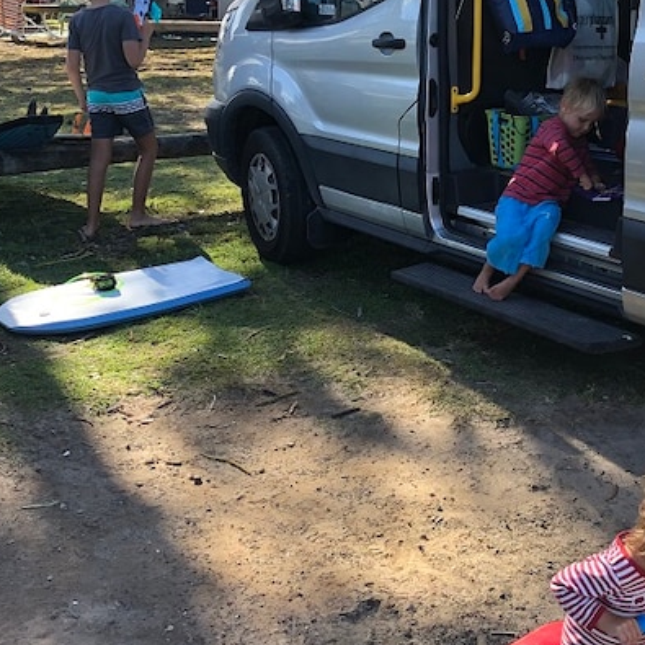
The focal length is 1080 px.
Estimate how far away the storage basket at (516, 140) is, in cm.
517.2
